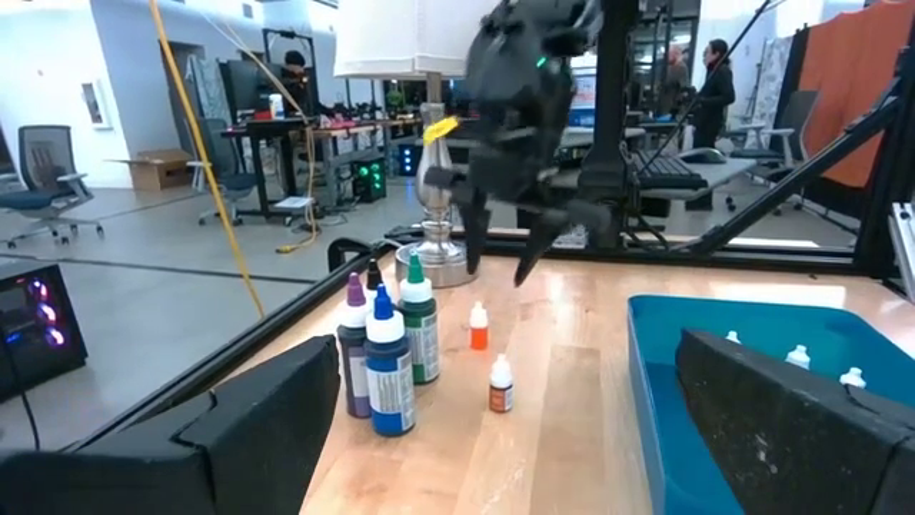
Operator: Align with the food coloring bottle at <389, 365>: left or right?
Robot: left
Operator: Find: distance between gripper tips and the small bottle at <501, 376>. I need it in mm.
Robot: 284 millimetres
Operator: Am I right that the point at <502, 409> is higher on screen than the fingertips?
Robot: no
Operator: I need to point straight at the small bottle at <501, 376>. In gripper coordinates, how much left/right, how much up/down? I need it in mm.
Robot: right 22 millimetres, down 164 millimetres
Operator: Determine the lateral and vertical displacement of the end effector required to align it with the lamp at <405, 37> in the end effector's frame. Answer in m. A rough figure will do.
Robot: left 0.07 metres, up 0.11 metres
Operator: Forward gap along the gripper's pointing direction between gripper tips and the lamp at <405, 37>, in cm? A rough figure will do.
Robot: 42 centimetres
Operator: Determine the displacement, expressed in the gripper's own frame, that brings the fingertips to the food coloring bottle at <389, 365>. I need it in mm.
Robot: left 63 millimetres, down 130 millimetres, forward 194 millimetres
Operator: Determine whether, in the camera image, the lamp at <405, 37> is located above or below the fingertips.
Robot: above
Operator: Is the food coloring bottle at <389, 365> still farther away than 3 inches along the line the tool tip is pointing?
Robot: yes
